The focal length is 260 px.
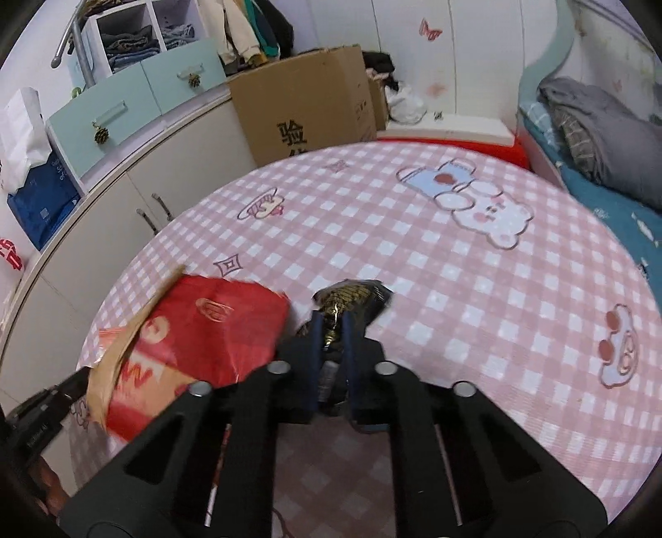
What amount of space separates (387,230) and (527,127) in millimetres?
1356

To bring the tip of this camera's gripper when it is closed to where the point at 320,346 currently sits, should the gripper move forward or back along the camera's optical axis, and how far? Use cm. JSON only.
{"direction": "back", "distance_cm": 3.4}

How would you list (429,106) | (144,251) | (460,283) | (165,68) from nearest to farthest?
(460,283) → (144,251) → (165,68) → (429,106)

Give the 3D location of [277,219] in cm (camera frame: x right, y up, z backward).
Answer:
(-5.2, 3.3, -23.4)

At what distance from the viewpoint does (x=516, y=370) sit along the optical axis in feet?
0.331

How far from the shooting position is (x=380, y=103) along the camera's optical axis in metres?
1.023

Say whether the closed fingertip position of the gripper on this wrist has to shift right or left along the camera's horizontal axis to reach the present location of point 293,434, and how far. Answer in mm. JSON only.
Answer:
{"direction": "left", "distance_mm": 22}

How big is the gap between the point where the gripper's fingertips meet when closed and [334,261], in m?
0.062

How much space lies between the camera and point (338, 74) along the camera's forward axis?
654 mm

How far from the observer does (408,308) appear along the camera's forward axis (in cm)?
14.5

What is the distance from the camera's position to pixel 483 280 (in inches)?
5.68

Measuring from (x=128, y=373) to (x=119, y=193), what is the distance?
2.304 ft

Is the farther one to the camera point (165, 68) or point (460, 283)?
point (165, 68)

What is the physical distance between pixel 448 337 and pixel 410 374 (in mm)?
66

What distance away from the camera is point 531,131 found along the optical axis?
86.1cm

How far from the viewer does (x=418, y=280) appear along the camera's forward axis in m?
0.157

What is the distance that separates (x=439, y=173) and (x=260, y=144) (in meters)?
0.890

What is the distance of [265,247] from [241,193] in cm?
11.6

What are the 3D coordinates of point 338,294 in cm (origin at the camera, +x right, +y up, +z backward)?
(0.3, -2.1, -13.4)

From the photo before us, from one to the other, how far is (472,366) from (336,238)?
0.439 ft

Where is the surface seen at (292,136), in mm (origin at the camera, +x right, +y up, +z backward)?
(-149, 438, -868)

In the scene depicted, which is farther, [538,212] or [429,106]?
[429,106]

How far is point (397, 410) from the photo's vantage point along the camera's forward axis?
6.0cm

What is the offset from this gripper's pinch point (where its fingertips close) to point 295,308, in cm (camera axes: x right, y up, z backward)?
(-2.5, 0.1, -3.4)

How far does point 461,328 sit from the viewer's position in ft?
0.419

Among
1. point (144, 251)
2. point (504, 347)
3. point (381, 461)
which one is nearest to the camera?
point (381, 461)

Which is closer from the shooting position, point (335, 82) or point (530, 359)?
point (530, 359)
